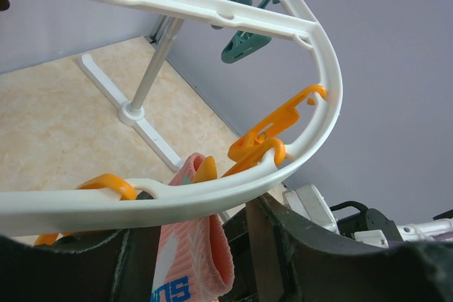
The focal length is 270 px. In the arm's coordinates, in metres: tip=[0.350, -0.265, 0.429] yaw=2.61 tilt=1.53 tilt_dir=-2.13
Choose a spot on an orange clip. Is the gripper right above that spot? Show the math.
Orange clip: pixel (107, 180)
Spot straight below the gripper: (78, 297)
Offset right in the picture: about -0.052 m (measured in the arm's xy plane; from this camera angle, the point appears right of the landing spot)
Offset up in the picture: about -0.024 m (measured in the arm's xy plane; from this camera angle, the point appears above the landing spot)
Picture right, in the arm's axes = (cos(yaw), sin(yaw)) = (cos(2.61), sin(2.61)) = (-0.862, 0.507)
Picture up, in the arm's axes = (-sin(yaw), cos(yaw)) = (-0.507, -0.862)
Move = offset right * picture right + offset up * picture up = -0.052 * (-0.862, 0.507) + (-0.024) * (-0.507, -0.862) = (0.057, -0.006) m
Target = tip + move = (0.350, -0.265) + (0.057, -0.006) = (0.407, -0.271) m
Distance to move = sqrt(0.057^2 + (-0.006)^2) = 0.057 m
Lined up (within 0.02 m)? 0.057 >= 0.02, so no
